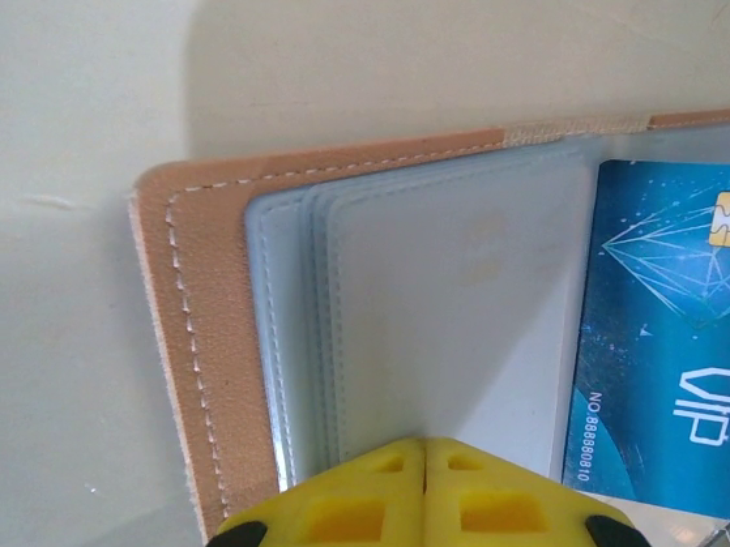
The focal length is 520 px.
Input: how much sideways and how much vertical for the gripper to target the card holder at x=182, y=353
Output: left by 0.03 m / up by 0.03 m
Input: Camera distance of the card holder at x=182, y=353?
Output: about 0.07 m
